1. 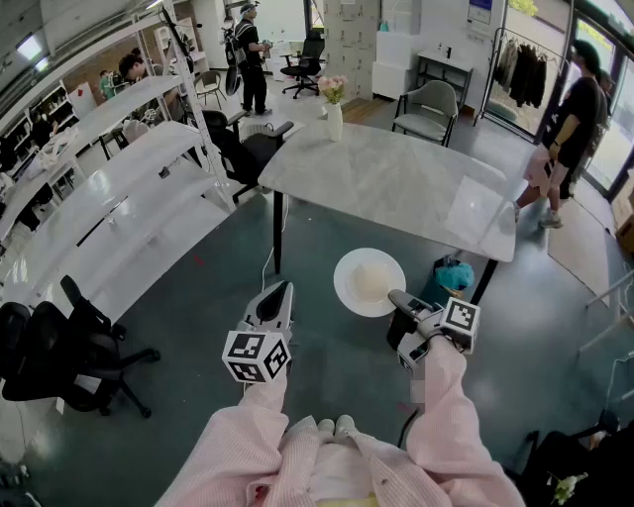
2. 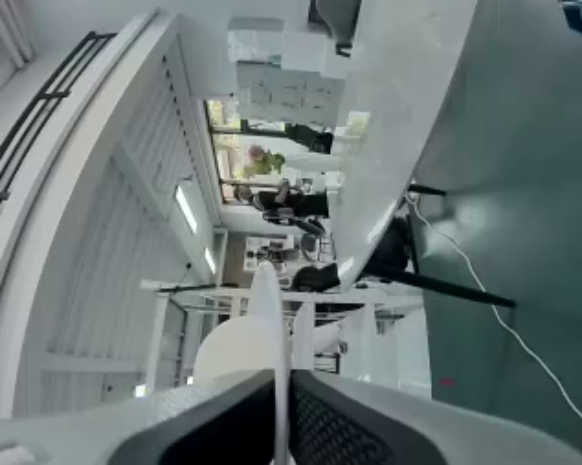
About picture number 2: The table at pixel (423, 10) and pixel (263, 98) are 11.4 feet apart.
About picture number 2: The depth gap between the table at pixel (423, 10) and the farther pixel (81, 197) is 4.3 feet.
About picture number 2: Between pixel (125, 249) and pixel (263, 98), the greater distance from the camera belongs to pixel (263, 98).
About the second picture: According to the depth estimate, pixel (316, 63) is 9.9 feet from the camera.
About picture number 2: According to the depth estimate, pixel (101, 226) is 8.0 feet from the camera.
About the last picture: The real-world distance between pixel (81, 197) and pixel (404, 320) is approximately 8.5 feet.
